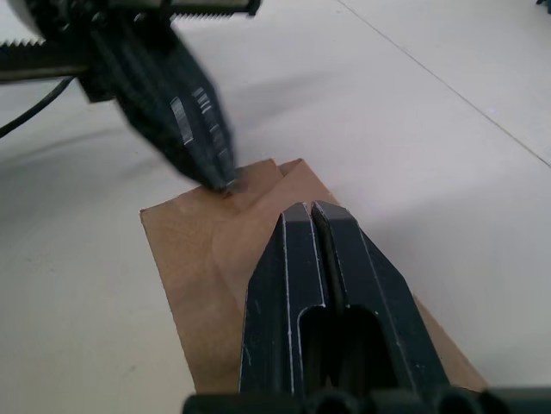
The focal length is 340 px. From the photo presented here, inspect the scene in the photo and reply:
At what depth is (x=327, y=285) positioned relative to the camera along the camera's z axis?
0.066 metres

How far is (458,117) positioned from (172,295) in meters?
0.241

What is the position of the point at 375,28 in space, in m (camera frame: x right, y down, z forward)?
(0.094, -0.172, 0.325)

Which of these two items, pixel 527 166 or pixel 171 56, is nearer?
pixel 171 56

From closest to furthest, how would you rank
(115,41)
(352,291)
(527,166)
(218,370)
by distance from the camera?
(352,291), (218,370), (115,41), (527,166)

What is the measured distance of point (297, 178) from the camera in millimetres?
134

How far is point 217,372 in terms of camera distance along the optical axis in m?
0.086

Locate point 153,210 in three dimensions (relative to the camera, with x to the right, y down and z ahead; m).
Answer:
(-0.047, 0.002, 0.126)

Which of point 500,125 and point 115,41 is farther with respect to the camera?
point 500,125

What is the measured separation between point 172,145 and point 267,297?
0.071 meters

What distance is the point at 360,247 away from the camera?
7.0cm

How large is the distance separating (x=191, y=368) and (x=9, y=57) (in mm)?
114

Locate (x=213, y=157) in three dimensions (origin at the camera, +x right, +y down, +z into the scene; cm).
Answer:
(-2.1, -1.6, 11.2)

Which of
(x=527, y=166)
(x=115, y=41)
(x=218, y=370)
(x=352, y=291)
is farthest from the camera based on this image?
(x=527, y=166)

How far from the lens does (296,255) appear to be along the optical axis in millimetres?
69

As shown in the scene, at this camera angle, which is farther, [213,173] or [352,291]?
[213,173]

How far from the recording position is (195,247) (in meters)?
0.113

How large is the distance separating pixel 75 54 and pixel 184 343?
0.107m

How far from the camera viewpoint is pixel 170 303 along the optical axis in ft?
0.332

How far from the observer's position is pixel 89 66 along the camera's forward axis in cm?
12.3

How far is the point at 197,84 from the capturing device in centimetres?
12.4

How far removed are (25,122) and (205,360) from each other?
0.227 metres
